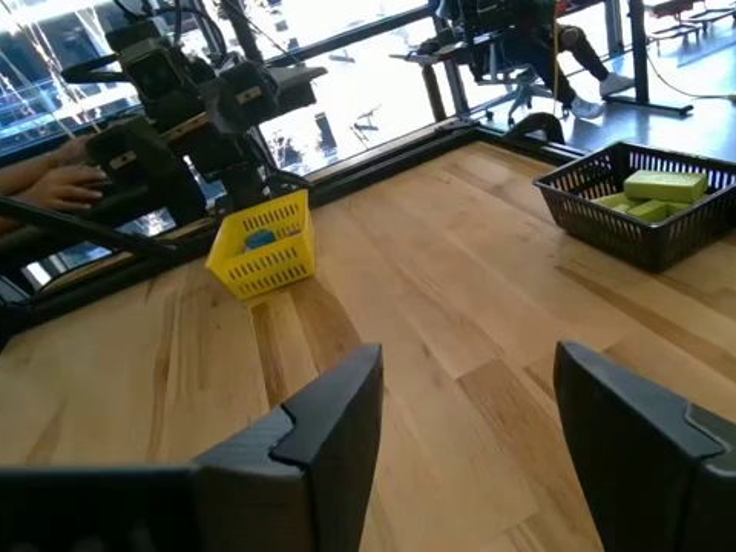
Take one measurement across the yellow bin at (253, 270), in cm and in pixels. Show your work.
Real size ≈ 11.3 cm
Edges: (208, 267), (312, 230)
Size in pixels = √((312 − 208)² + (267 − 230)²) = 110 px
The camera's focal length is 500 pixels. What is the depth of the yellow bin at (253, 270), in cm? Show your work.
Distance = focal length × real size / size in pixels = 500 × 11.3 / 110 = 51.4 cm
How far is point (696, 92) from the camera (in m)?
3.21
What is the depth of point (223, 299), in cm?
57.8
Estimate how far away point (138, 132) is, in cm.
49.6
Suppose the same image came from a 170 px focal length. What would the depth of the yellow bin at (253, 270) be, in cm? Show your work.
Distance = focal length × real size / size in pixels = 170 × 11.3 / 110 = 17.5 cm
